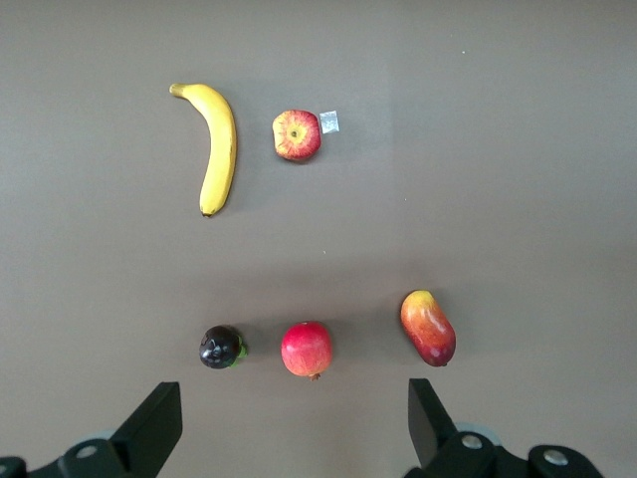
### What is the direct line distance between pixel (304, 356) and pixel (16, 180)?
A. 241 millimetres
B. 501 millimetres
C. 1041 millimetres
B

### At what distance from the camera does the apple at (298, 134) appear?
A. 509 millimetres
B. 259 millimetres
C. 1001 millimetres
A

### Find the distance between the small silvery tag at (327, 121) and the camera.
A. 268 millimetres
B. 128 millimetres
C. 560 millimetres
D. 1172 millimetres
C

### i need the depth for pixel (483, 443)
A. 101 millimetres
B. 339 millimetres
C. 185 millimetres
A

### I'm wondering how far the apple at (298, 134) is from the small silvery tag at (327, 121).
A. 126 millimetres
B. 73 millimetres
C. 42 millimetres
B

